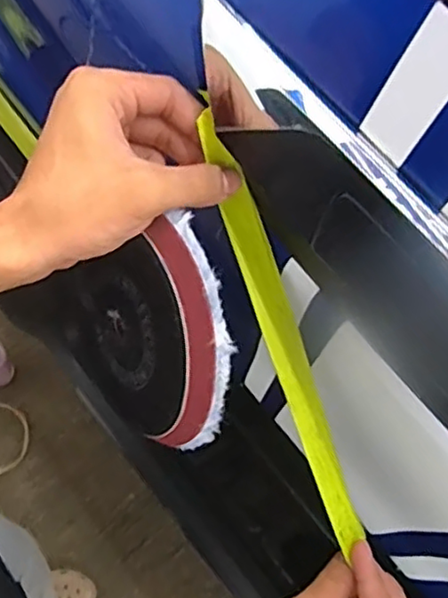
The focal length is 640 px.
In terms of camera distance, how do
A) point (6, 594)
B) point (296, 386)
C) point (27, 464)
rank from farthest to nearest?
point (27, 464) → point (6, 594) → point (296, 386)

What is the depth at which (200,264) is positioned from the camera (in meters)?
0.31

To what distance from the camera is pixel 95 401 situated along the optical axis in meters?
0.87

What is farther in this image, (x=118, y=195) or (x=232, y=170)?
(x=232, y=170)

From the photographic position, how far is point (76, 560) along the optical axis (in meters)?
1.30

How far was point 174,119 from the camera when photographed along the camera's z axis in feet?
1.13

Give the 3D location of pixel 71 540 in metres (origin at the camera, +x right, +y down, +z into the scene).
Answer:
(-0.326, 0.518, 1.318)

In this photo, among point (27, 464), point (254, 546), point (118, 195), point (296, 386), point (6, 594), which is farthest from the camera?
point (27, 464)

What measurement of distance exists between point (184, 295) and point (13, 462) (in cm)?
118.1

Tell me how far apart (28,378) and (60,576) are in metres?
0.44

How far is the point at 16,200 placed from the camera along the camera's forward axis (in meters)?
0.31

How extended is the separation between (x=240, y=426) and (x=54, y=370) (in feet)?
2.34

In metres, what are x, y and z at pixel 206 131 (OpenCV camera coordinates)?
(-0.009, -0.086, 0.339)

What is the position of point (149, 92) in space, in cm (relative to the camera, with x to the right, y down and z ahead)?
(-3.8, -10.3, 33.1)

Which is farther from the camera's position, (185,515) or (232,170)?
(185,515)

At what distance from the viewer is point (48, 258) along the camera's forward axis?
0.31 metres

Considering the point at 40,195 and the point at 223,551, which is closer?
the point at 40,195

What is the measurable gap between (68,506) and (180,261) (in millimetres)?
1169

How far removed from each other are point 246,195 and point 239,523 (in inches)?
23.41

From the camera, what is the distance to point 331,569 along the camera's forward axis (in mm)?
401

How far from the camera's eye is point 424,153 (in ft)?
0.87

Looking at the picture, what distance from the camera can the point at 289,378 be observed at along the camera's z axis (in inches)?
15.05

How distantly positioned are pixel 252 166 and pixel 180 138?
0.140ft
